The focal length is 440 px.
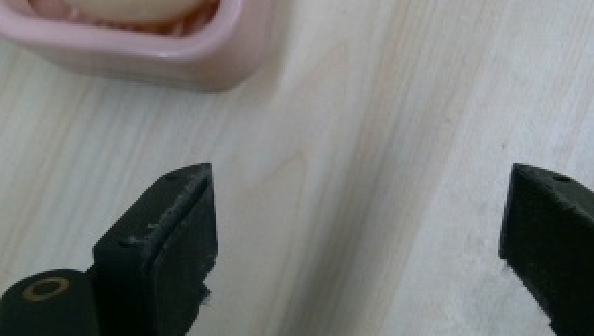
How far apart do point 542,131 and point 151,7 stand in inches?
5.25

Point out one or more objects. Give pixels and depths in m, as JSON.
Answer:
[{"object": "dish", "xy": [196, 60], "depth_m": 0.129}]

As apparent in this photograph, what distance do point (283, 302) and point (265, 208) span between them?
0.033 metres

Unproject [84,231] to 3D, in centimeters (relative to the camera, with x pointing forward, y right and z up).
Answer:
(16.3, -7.6, -2.3)

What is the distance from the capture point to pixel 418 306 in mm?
152

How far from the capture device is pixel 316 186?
0.156m

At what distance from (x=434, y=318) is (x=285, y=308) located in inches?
2.04

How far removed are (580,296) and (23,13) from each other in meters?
0.162

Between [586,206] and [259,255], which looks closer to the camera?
[586,206]

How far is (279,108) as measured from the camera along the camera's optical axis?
6.23 inches

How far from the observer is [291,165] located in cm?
15.7

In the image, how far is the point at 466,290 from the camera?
15.0 cm

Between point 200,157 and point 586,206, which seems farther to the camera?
point 200,157

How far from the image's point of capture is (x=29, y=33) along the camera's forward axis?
0.134 meters

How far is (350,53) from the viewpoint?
157mm

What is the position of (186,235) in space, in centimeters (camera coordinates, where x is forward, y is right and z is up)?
(8.1, -2.0, -1.2)

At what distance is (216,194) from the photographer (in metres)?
0.159
